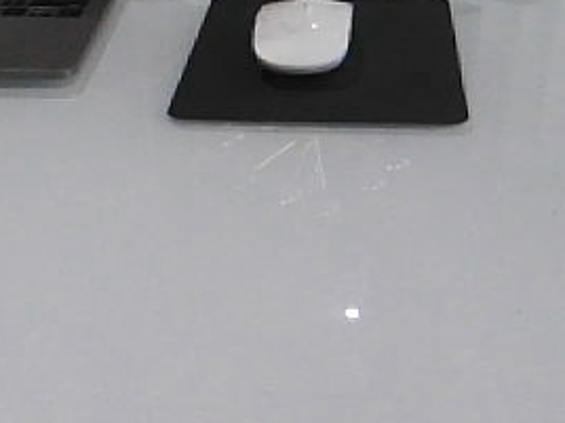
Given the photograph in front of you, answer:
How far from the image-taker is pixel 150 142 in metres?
0.55

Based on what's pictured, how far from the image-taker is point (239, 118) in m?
0.57

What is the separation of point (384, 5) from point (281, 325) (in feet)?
1.23

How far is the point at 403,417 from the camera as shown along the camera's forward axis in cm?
36.6

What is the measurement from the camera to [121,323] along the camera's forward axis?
0.41 metres

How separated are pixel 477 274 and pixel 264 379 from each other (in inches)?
4.47

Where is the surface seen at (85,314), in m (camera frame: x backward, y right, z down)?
(-0.416, -0.080, 0.042)

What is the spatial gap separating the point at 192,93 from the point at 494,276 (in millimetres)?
232

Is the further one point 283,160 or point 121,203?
point 283,160

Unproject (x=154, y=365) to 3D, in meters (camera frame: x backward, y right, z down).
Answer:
(-0.388, -0.048, 0.058)

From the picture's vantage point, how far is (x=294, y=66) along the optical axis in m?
0.60

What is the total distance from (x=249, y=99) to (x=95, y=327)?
223mm

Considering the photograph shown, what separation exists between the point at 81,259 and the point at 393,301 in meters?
0.14

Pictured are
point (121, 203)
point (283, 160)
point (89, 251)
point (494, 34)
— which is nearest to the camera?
point (89, 251)

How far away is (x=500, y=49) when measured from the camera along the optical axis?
2.171 ft

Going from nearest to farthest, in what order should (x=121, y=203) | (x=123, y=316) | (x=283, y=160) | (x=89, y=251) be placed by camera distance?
(x=123, y=316) < (x=89, y=251) < (x=121, y=203) < (x=283, y=160)

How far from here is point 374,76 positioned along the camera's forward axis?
2.037 ft

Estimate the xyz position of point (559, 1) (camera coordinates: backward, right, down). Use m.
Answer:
(-0.737, 0.186, -0.142)

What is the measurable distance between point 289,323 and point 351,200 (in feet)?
0.34

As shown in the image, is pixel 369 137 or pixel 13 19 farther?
pixel 13 19

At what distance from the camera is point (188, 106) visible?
1.926 ft

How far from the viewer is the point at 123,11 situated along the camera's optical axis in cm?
72.9

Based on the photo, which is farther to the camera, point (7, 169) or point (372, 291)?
point (7, 169)
